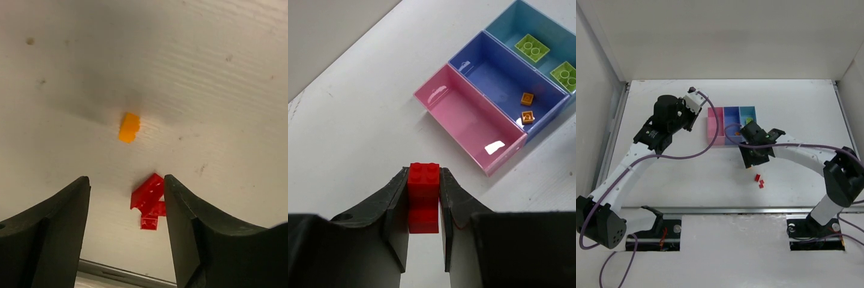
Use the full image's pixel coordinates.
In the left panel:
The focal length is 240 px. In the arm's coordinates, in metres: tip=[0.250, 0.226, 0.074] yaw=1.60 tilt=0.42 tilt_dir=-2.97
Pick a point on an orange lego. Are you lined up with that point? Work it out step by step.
Orange lego: pixel (129, 127)
Spot straight below the gripper: (132, 146)
Offset right in the picture ≈ 0.000 m
Offset up in the picture ≈ 0.022 m
Picture right, in the arm's axes = (cos(yaw), sin(yaw)) = (cos(1.60), sin(1.60)) = (-0.029, 1.000)
Picture up, in the arm's axes = (-sin(yaw), cos(yaw)) = (-1.000, -0.029)
Move = offset right · picture right + offset up · picture up = 0.000 · (-0.029, 1.000) + 0.022 · (-1.000, -0.029) = (-0.022, -0.001) m
Goal = tip + move = (0.250, 0.226) + (-0.022, -0.001) = (0.228, 0.225) m
Distance to move = √((-0.022)² + (-0.001)²) = 0.022 m
Lined up (within 0.02 m)? 0.022 ≥ 0.02, so no
